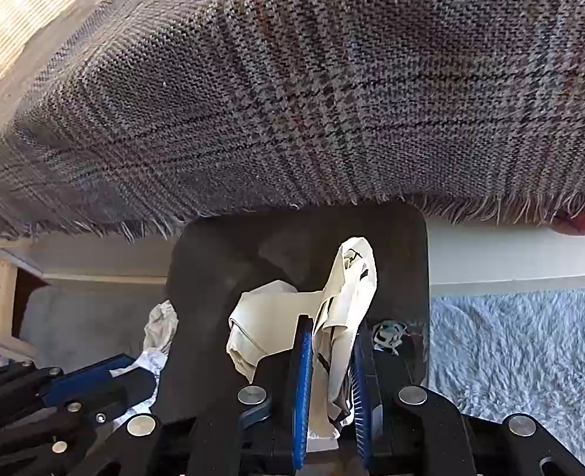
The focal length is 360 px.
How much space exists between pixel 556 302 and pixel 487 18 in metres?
0.39

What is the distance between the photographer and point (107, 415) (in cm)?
13.6

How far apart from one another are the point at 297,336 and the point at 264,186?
0.13 m

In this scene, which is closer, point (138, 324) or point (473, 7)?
point (473, 7)

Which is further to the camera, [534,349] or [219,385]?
[534,349]

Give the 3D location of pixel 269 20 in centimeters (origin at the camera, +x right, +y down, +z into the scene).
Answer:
(-1.0, -7.9, 11.3)

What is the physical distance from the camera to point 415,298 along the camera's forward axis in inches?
7.59

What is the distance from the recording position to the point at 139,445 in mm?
60

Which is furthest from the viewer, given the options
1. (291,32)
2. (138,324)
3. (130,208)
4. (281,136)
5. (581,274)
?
(138,324)

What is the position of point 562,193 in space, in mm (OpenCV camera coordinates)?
(155, -26, 163)

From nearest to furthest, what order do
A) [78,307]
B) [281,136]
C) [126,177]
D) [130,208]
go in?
[281,136] < [126,177] < [130,208] < [78,307]

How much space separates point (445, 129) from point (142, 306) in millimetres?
540

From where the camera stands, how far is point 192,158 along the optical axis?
0.638ft

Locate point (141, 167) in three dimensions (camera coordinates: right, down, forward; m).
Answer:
(-0.095, -0.044, 0.209)

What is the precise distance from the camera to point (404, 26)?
105 mm

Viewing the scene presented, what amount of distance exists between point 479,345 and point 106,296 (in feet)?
2.00

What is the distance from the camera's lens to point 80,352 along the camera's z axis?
57.3cm

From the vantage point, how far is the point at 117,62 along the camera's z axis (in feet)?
0.45

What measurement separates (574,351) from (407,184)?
0.33 m

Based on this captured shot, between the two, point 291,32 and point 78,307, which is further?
point 78,307

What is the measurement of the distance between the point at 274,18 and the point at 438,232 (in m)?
0.32

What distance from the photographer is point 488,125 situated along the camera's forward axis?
137 mm

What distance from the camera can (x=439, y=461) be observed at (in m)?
0.05
